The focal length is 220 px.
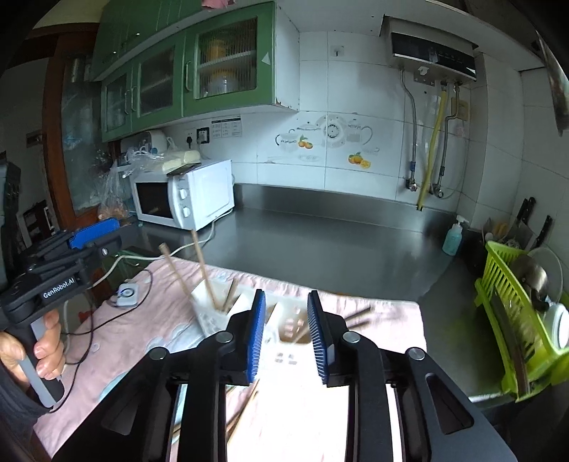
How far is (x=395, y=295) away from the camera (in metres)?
0.526

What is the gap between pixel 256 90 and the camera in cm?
55.5

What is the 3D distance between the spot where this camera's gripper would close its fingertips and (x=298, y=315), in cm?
20.6

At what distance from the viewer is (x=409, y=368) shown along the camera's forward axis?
0.056 metres

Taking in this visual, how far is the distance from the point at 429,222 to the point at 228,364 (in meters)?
1.045

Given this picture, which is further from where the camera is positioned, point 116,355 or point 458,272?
point 458,272

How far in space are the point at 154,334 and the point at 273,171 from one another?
84.7 centimetres

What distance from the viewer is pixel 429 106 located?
62.8cm

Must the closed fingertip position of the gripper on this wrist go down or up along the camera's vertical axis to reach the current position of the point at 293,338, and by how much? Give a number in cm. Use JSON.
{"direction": "down", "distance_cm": 10.1}

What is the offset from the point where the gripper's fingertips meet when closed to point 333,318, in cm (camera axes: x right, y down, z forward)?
(2.1, -0.2, -3.7)

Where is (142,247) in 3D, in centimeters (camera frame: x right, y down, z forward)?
(-55.7, 2.2, 73.6)

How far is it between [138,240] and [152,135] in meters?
0.573

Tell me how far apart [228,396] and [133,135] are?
1335 mm

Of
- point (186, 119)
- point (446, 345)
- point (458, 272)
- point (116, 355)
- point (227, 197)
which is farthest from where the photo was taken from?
point (227, 197)

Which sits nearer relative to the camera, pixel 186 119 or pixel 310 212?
pixel 186 119

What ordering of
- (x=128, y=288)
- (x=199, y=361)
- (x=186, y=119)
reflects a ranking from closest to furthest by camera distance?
(x=199, y=361)
(x=128, y=288)
(x=186, y=119)

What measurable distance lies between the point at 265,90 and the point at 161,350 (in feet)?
2.282

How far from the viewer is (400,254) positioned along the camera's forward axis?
71.1cm

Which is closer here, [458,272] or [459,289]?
[459,289]

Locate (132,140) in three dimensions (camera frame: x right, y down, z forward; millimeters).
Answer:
(-888, -593, 956)

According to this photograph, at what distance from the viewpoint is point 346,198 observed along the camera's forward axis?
0.934 meters

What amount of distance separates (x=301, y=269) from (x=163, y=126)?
107.8cm

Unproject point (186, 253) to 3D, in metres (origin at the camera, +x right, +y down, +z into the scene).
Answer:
(-0.332, 0.039, 0.696)

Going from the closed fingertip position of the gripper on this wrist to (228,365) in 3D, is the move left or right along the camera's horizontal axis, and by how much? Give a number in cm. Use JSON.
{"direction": "left", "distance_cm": 2.0}

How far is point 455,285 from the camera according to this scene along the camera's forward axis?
1.768ft

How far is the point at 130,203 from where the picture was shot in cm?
103.4

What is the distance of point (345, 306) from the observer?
48.1 cm
